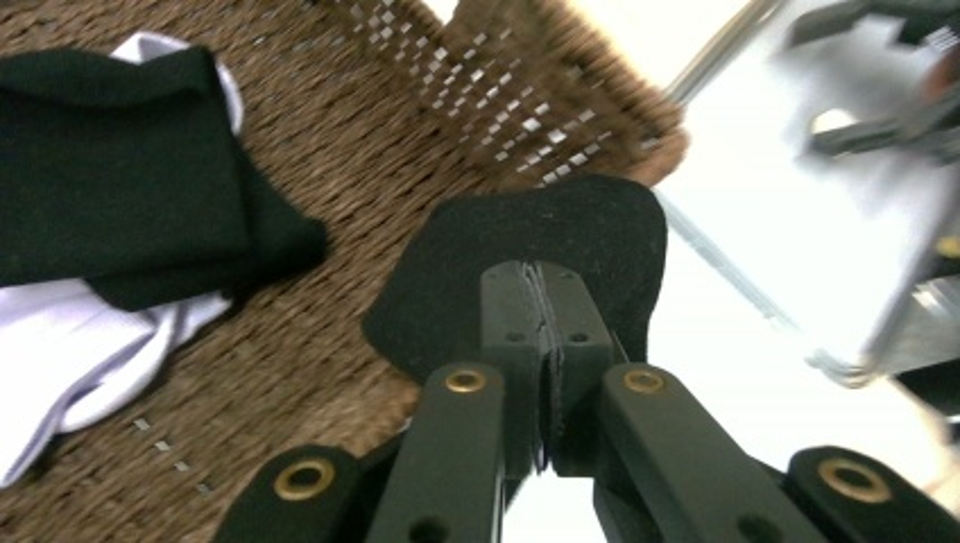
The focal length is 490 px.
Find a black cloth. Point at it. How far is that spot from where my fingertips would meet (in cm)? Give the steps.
Where the fingertips would meet: at (522, 303), depth ≈ 11.4 cm
Black cloth: at (146, 211), depth ≈ 16.5 cm
Forward = object depth - fingertip depth = 16.5 - 11.4 = 5.1 cm
Right of the fingertips ≈ -12.3 cm
Down from the fingertips ≈ -2.8 cm
Straight-line distance = √(forward² + right² + down²) = √(5.1² + (-12.3)² + (-2.8)²) = 13.6 cm
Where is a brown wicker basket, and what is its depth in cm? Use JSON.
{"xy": [410, 111], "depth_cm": 25.4}
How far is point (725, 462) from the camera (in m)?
0.06
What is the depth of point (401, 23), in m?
0.21
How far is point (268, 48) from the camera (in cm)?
24.4
